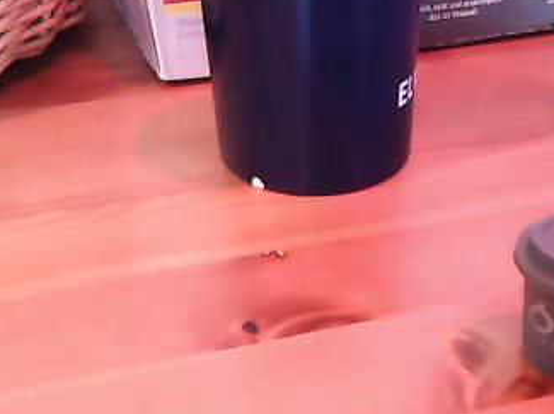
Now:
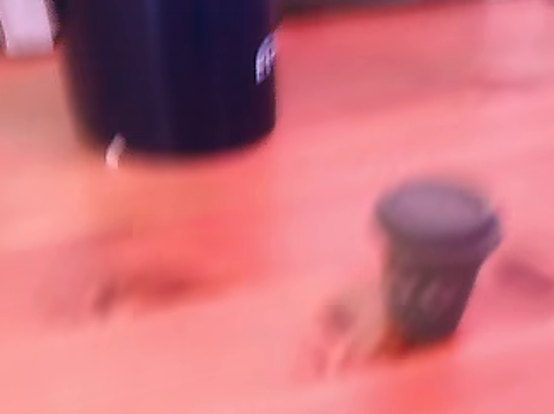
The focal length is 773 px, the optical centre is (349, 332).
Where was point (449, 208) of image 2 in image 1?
out of view
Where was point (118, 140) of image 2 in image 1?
[264, 172]
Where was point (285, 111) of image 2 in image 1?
[419, 138]
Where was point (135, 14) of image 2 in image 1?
[288, 51]
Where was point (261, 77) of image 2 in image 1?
[400, 108]
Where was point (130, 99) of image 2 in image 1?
[277, 130]
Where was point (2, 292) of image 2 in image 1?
[159, 312]
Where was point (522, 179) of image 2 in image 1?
out of view
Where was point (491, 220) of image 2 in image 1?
out of view
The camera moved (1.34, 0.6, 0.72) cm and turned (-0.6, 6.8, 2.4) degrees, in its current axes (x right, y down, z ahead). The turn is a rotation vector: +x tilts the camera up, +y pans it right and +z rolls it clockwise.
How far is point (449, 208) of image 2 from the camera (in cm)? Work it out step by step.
In image 1: out of view, so can't triangulate
Depth by eye ≈ 20.4 cm
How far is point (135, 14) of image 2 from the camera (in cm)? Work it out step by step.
In image 1: (288, 51)
Lens distortion: small
Without the rotation = (288, 51) rotated by (0.6, -6.8, -2.4) degrees = (182, 42)
Shift in x = 182 − 135 = 47 px
Pixels from centre = 182 − 349 = -167 px
Depth = (focal length × move right − pixels from centre × move ahead) ÷ shift = (773 × 1.34 − (-167) × 0.72) ÷ 47 = (1035.82 − (-120.24)) ÷ 47 = 1156.06 ÷ 47 = 24.6 cm
